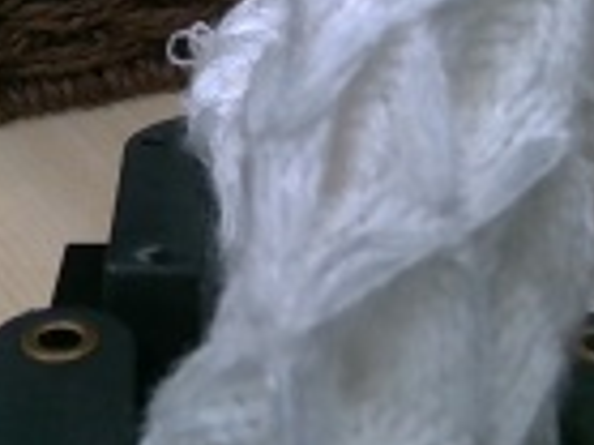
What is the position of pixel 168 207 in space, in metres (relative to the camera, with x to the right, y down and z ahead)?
(-0.013, -0.002, 0.093)

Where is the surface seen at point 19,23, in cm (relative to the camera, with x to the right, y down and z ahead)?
(-5.4, -3.9, 17.4)

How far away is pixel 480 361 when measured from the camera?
6.5 cm

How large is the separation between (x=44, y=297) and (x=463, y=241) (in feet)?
0.402

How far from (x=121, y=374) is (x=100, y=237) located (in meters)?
0.108

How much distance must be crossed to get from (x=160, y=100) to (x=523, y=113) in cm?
14.3

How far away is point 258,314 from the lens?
0.064m

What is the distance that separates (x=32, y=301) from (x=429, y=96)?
12.3 centimetres

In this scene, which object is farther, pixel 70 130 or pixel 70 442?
pixel 70 130

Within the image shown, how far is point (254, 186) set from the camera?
2.67 inches

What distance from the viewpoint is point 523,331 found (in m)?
0.068

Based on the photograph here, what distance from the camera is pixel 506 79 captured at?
2.56 inches

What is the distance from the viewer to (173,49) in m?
0.190

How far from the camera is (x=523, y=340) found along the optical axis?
6.8 cm

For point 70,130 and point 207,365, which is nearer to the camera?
point 207,365

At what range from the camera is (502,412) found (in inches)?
2.64

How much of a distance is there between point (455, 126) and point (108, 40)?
0.133 meters

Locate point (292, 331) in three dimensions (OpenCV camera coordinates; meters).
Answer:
(0.000, 0.007, 0.062)

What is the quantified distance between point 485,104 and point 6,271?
12.9cm

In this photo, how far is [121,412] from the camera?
0.225 feet
